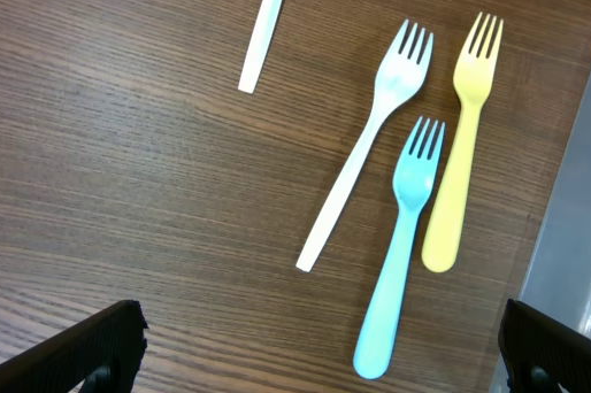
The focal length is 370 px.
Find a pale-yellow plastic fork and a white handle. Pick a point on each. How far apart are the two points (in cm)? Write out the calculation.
Pale-yellow plastic fork: pixel (477, 59), depth ≈ 23.3 cm
White handle: pixel (342, 187), depth ≈ 22.6 cm
Offset across the image ≈ 11.8 cm
Depth offset = 23.3 - 22.6 = 0.7 cm
Straight-line distance = √(offset across the image² + depth offset²) = √(11.8² + 0.7²) = 11.8 cm
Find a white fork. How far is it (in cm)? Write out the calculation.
Location: (404, 69)
Edges: (303, 269), (424, 28)
Apparent size = √((424 - 303)² + (269 - 28)²) = 270 px
Real size ≈ 16.6 cm
Distance = focal length · real size / apparent size = 370 · 16.6 / 270 = 22.7 cm
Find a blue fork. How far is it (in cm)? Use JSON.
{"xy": [416, 169], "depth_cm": 22.8}
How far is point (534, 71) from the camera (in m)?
0.24
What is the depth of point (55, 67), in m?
0.21
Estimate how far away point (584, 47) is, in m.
0.25
